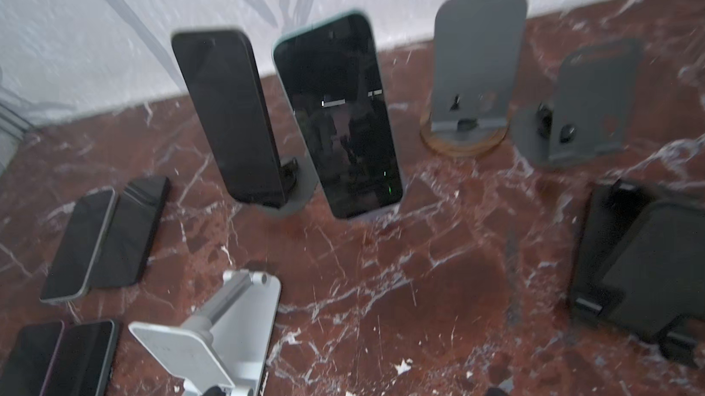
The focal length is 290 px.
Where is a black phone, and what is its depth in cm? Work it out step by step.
Pixel: (134, 224)
Opposite edges: (112, 287), (152, 176)
Size in the image = √((152 - 112)² + (287 - 176)²) = 118 px
Physical size ≈ 14.6 cm
Depth = focal length · physical size / size in the image = 290 · 14.6 / 118 = 35.9 cm
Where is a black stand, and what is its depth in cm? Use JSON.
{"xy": [671, 263], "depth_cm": 17.1}
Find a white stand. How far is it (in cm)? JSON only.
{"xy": [211, 352], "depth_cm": 20.1}
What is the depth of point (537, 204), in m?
0.27
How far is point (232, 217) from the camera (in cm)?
35.4
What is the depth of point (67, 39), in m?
0.46
